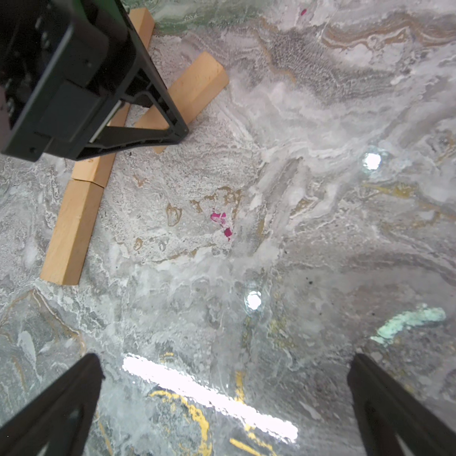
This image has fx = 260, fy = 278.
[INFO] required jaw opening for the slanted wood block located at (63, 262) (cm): 2.8
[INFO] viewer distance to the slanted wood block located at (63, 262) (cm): 19.1
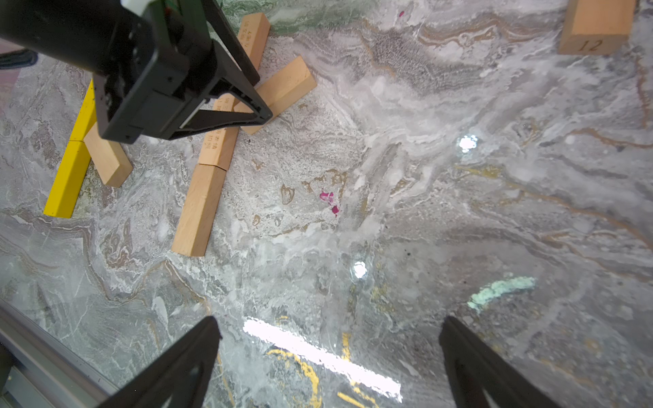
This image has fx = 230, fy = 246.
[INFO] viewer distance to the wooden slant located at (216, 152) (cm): 20.6
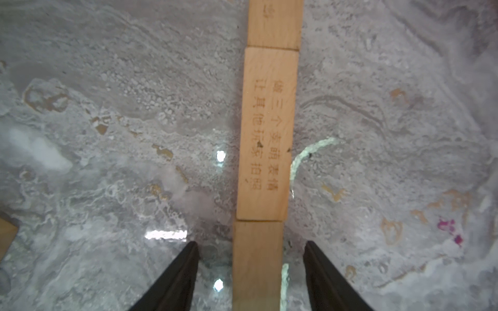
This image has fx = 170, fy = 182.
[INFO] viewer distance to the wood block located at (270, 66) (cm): 7.9
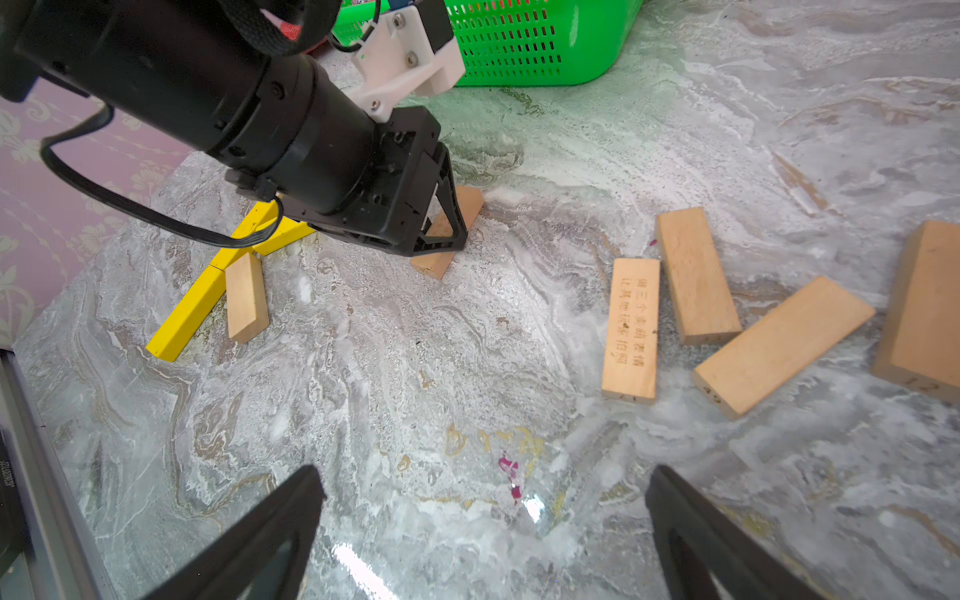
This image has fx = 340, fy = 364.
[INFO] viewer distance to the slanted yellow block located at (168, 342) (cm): 31.6
